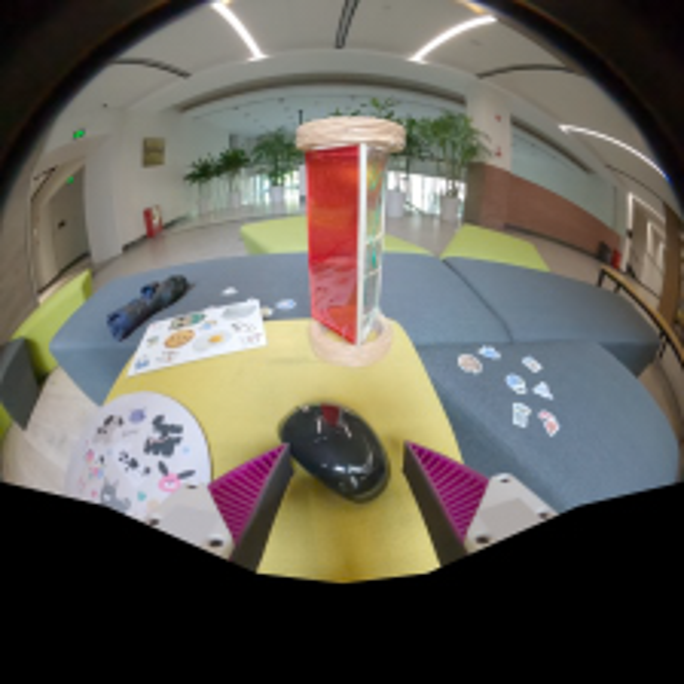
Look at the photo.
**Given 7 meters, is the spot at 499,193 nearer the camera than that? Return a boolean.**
true

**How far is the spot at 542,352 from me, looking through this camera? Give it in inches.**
I'd say 15.6 inches.

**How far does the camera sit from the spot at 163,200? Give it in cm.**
I'd say 398.6 centimeters.

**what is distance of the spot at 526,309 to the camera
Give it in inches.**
Close to 21.3 inches.

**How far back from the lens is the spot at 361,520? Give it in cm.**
The spot at 361,520 sits about 16.3 centimeters away.

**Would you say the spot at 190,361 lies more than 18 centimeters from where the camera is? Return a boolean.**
true

